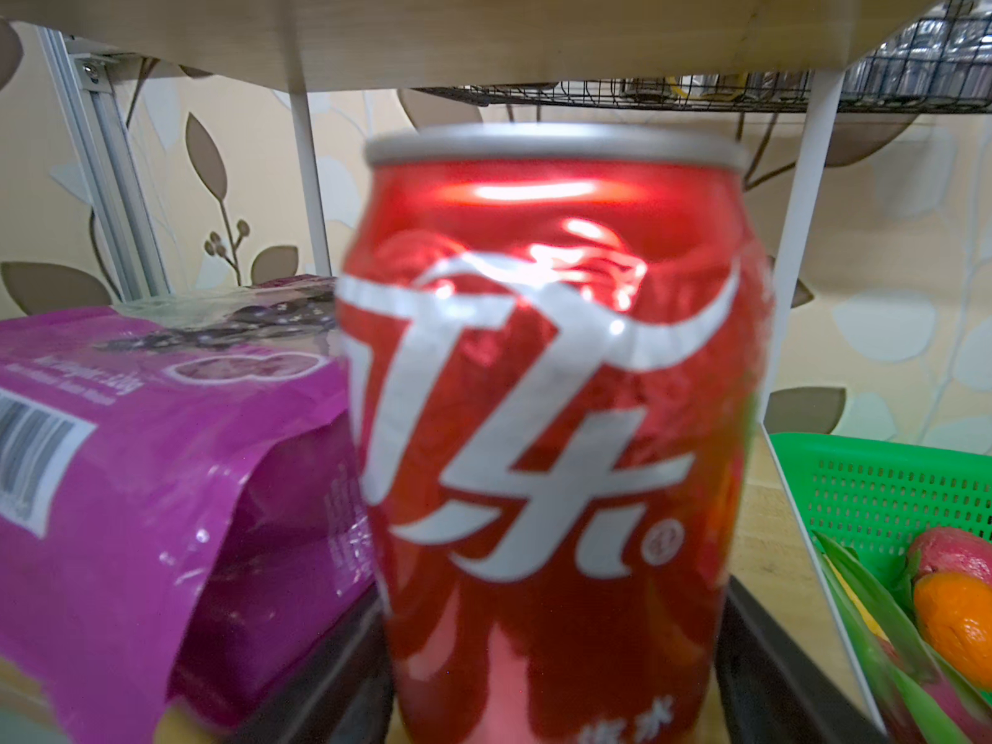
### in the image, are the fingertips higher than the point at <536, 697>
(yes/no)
Yes.

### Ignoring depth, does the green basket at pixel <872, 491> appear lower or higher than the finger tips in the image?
Higher.

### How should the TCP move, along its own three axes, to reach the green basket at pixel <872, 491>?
Right 0.263 metres, down 0.159 metres and forward 0.199 metres.

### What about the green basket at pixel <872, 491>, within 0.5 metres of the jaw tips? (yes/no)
Yes.

